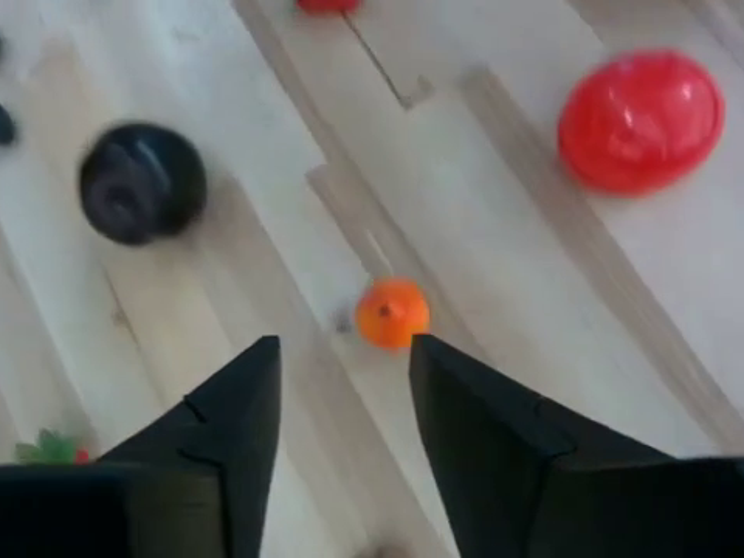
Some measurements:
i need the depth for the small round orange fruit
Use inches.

about 8.5 in

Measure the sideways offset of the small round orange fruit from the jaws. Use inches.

1.0 in right

